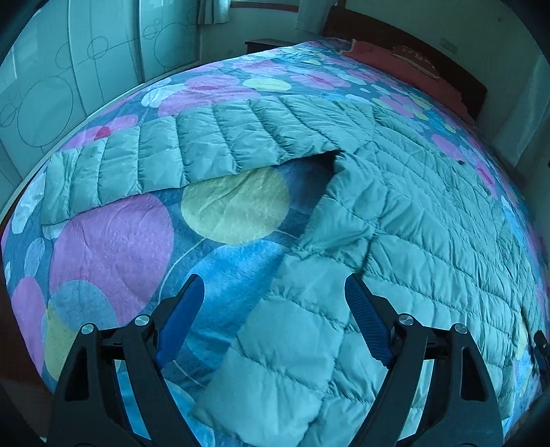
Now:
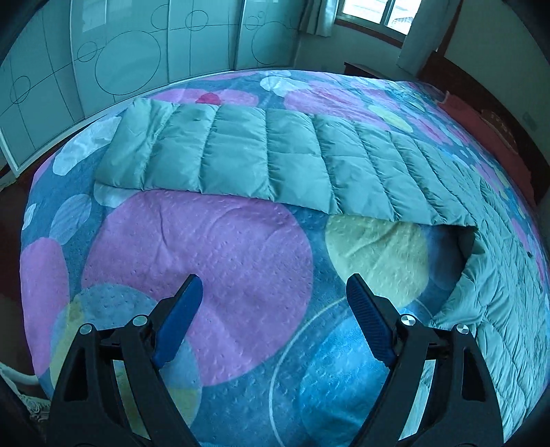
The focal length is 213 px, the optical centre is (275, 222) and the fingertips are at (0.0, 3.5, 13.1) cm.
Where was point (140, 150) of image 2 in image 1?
[62, 192]
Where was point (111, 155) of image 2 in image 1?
[47, 203]
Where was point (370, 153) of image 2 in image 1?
[222, 127]
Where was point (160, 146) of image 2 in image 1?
[73, 185]
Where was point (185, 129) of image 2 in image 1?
[86, 166]
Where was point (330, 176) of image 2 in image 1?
[183, 159]
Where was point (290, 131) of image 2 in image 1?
[155, 137]
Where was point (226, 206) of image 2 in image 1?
[117, 208]
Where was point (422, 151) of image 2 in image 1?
[286, 104]
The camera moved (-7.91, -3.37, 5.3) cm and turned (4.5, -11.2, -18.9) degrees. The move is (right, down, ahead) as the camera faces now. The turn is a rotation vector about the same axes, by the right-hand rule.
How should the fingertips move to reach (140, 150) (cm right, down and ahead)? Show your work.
In image 1: (62, 192)
Lens distortion: too large to triangulate
Depth by eye ~ 15.1 cm
Right of the camera ~ -11.9 cm
Down from the camera ~ -6.3 cm
From the fingertips = (right, down, depth) - fingertips = (-11.9, -6.3, 15.1) - (0.0, 3.5, 13.1) = (-11.9, -9.8, 2.0) cm
Between the fingers? no
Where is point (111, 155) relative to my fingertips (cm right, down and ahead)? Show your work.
In image 1: (47, 203)
Lens distortion: too large to triangulate
Depth by eye ~ 14.1 cm
Right of the camera ~ -14.7 cm
Down from the camera ~ -5.9 cm
From the fingertips = (right, down, depth) - fingertips = (-14.7, -5.9, 14.1) - (0.0, 3.5, 13.1) = (-14.7, -9.4, 1.0) cm
Between the fingers? no
